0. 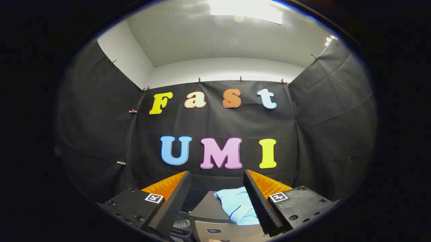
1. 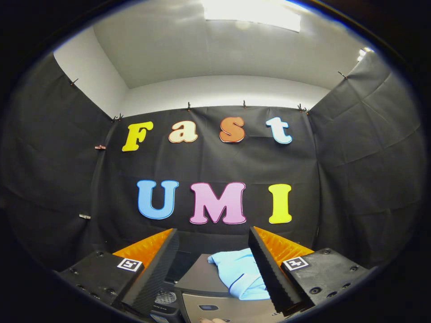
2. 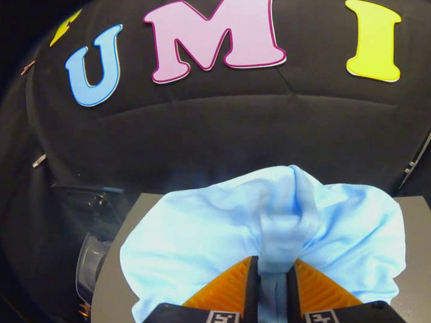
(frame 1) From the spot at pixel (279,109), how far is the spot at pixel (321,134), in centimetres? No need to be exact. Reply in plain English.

Estimated: 47 centimetres.

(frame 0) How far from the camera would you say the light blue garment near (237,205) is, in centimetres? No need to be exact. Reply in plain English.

Looks like 33 centimetres.

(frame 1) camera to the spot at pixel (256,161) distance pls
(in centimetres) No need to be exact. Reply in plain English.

About 100 centimetres from the camera.

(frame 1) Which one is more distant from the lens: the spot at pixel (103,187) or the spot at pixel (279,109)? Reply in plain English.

The spot at pixel (279,109), by depth.

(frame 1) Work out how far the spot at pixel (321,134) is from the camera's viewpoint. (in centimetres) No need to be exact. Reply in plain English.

Roughly 95 centimetres from the viewpoint.

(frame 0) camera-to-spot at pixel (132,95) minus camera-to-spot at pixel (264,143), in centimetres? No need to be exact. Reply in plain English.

It's 22 centimetres farther away.

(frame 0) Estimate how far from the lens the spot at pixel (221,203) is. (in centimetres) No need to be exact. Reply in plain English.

Close to 35 centimetres.

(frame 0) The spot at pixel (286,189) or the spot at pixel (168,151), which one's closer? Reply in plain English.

The spot at pixel (286,189) is closer to the camera.

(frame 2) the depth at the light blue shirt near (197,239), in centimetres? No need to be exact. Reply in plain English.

Depth: 15 centimetres.

